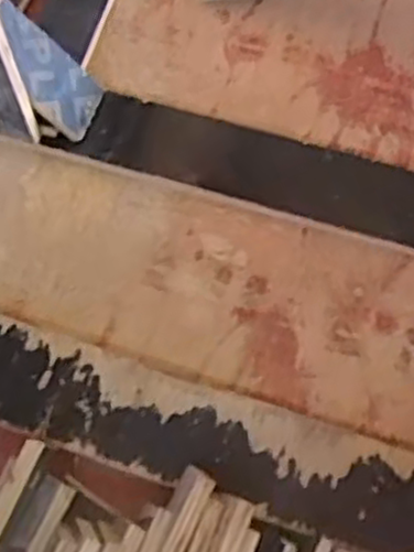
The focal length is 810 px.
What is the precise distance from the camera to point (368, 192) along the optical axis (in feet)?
2.449

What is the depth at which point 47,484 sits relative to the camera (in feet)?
2.030

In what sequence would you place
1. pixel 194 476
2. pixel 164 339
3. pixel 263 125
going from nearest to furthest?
pixel 194 476 < pixel 164 339 < pixel 263 125

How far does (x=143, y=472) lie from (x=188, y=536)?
7.2 centimetres

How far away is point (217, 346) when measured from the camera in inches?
27.62

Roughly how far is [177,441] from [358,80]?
1.319 feet

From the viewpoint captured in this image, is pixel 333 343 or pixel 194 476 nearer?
pixel 194 476

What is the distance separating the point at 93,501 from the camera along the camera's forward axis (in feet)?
2.094

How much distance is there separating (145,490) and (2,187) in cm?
31.2

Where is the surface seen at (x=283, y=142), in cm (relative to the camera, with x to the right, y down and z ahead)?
(7.4, -13.0, 77.5)

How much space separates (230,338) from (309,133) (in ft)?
0.729

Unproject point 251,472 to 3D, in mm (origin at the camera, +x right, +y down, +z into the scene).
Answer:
(35, 152, 652)

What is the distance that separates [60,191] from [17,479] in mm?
281

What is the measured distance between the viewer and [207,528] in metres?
0.605

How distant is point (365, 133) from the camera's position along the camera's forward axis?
78.4cm

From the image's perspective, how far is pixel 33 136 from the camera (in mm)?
752

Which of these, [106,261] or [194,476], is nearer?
[194,476]

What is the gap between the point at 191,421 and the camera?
66.4 centimetres

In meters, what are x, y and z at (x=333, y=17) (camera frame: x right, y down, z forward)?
(0.135, -0.277, 0.841)

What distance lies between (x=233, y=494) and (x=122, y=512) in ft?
0.284

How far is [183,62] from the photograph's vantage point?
0.811 metres

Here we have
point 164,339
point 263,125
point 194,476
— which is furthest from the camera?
point 263,125

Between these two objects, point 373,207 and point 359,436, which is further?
point 373,207
